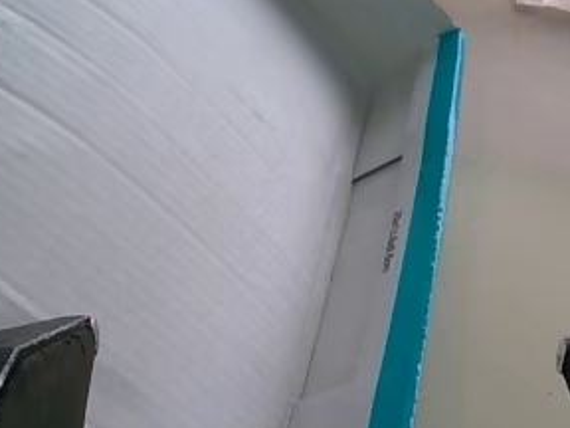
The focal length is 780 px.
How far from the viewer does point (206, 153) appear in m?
0.24

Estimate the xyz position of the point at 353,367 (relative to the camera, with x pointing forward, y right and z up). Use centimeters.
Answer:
(21.2, 1.9, -4.2)

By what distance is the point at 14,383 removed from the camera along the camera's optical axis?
0.07m

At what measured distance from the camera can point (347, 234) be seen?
0.905 ft

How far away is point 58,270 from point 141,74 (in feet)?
0.25

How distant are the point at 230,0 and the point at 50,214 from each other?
13.2 cm

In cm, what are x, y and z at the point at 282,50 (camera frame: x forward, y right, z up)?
(30.2, -0.1, 6.0)

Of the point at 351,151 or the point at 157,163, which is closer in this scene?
the point at 157,163

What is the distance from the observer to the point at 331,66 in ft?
1.09

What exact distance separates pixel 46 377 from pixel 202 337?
0.410 ft

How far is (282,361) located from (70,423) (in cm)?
14.0

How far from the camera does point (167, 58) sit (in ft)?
0.80

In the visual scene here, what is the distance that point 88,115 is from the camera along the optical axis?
0.21 meters

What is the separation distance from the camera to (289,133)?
0.923 feet

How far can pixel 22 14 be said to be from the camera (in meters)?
0.21

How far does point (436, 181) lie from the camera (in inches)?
9.92

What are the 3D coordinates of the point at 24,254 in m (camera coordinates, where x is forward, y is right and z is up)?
(0.172, -0.058, -0.009)

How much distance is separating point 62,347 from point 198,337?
116mm

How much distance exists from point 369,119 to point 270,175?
9.1cm
